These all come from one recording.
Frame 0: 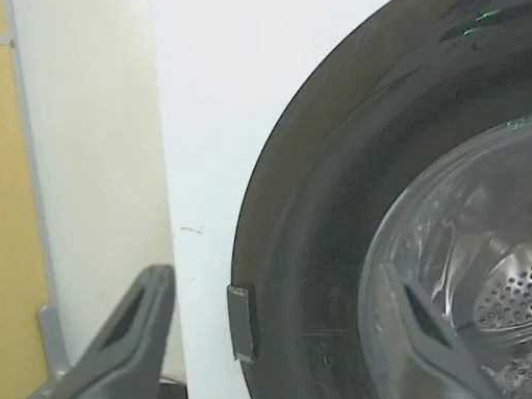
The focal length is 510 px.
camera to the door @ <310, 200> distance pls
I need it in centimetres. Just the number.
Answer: 36.6
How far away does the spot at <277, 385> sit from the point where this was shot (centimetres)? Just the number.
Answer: 39.6
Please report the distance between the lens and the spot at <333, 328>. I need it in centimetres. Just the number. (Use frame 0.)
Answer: 40.2
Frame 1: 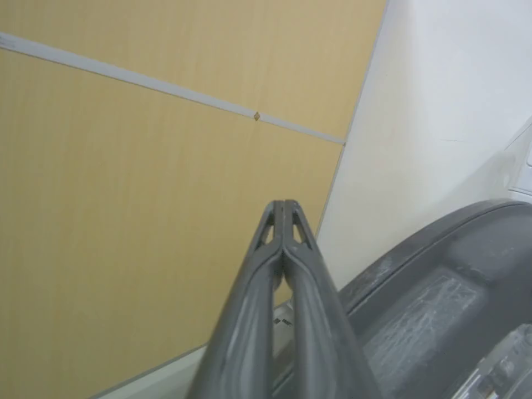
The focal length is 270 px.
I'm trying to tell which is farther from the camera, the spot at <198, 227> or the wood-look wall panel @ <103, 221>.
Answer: spot at <198, 227>
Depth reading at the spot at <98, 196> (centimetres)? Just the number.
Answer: 48.4
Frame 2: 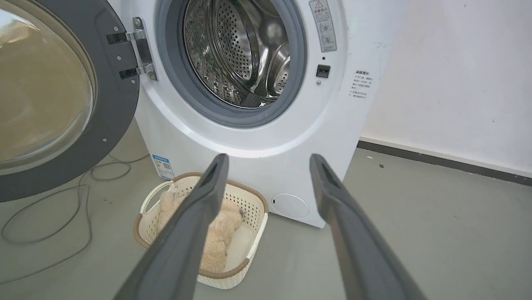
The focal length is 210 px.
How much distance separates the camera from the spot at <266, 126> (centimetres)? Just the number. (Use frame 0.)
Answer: 38.8
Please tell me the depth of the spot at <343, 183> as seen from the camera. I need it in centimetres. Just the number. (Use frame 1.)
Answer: 108.2
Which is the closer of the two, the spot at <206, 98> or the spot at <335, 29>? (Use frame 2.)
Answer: spot at <335, 29>
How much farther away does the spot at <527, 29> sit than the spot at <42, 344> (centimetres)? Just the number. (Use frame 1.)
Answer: 16.9
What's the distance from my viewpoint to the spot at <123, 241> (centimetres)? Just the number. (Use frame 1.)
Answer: 54.9
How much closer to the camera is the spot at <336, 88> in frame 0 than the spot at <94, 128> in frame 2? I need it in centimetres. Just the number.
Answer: 9.9
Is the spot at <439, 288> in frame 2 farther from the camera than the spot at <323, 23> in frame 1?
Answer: no
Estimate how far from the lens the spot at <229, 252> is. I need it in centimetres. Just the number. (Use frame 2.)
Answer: 54.3
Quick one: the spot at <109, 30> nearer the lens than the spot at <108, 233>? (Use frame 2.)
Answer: yes
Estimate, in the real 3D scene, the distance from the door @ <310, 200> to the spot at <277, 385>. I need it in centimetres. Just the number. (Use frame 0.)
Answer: 15.3
